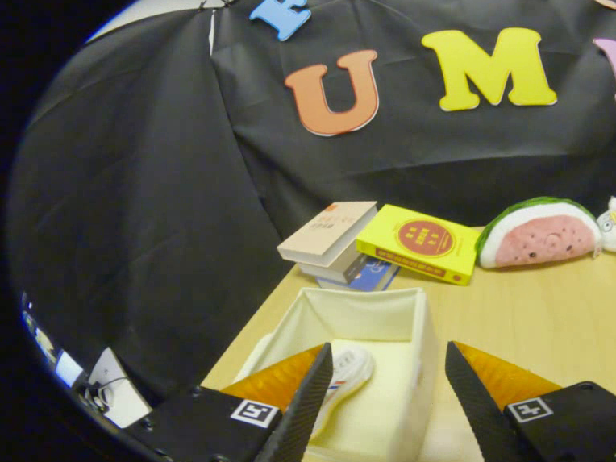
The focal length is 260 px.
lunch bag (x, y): Not in this picture
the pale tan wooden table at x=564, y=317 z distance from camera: 0.249 m
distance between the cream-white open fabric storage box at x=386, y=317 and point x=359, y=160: 0.602 m
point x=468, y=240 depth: 0.494 m
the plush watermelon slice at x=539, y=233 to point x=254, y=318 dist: 0.717 m
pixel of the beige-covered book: x=328, y=230
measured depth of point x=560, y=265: 0.350 m
